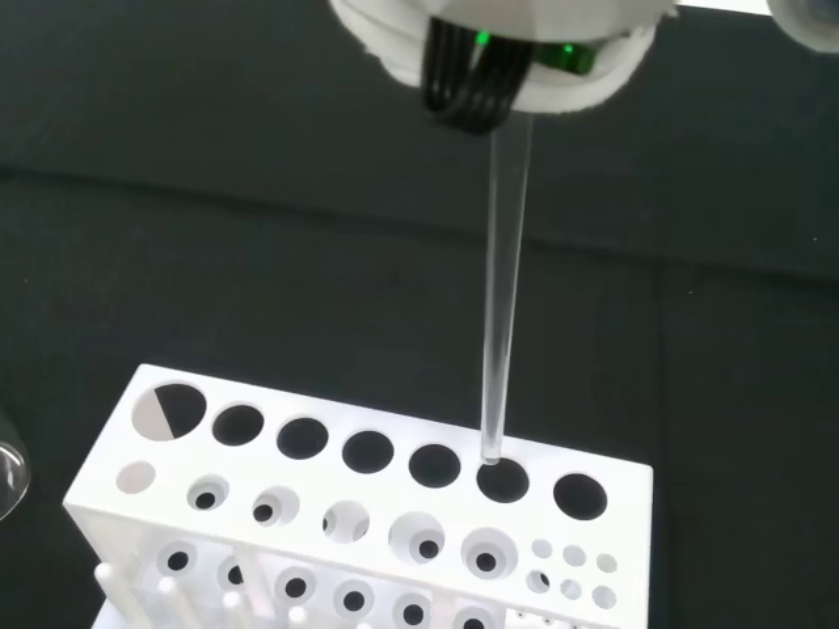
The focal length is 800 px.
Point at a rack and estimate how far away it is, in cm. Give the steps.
Location: (195, 519)
Endpoints: (66, 496), (652, 496)
Apparent size = 652 − 66 = 586 px
Actual size ≈ 23.5 cm
Depth = focal length × actual size ÷ apparent size = 800 × 23.5 ÷ 586 = 32.1 cm
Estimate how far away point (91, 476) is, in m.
0.329
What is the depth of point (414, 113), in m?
0.626
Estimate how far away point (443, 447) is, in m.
0.345
